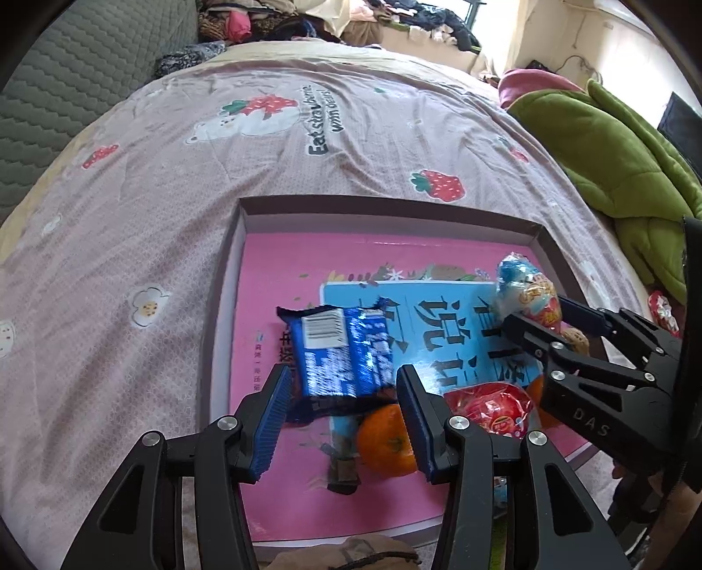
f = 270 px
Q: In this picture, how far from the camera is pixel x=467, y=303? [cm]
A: about 19 cm
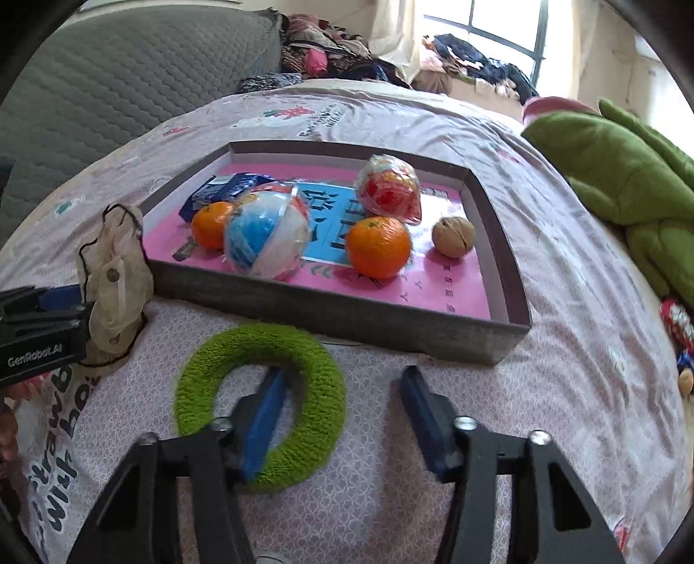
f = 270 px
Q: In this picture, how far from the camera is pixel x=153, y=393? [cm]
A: about 11 cm
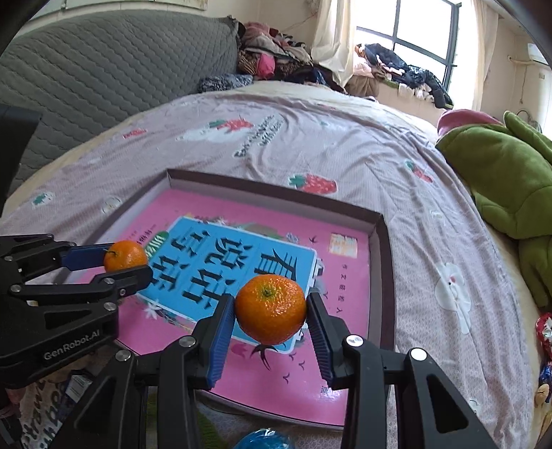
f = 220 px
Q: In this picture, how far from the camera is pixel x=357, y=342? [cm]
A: about 7 cm
